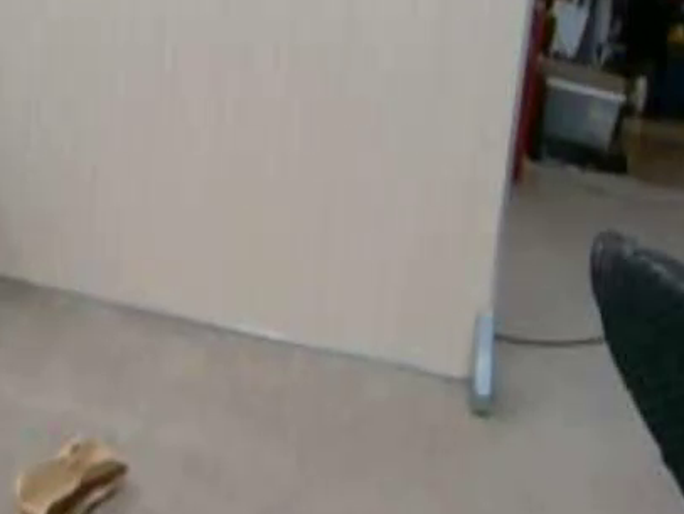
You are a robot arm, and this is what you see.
Q1. I want to know how far the tan crumpled paper seen at (66, 494) is from the camera.
[A] 0.7 metres
[B] 0.4 metres
[C] 1.0 metres
[D] 0.5 metres
A1. C

Q2. I need to know if the spot at pixel (615, 430) is closer than 2.1 metres to the camera.
[A] No
[B] Yes
A2. B

Q3. Which has the larger distance to the camera, the spot at pixel (270, 348) or the spot at pixel (570, 474)?
[A] the spot at pixel (270, 348)
[B] the spot at pixel (570, 474)
A3. A

Q4. What is the depth value of the spot at pixel (570, 366)?
[A] 1.9 metres
[B] 0.9 metres
A4. A

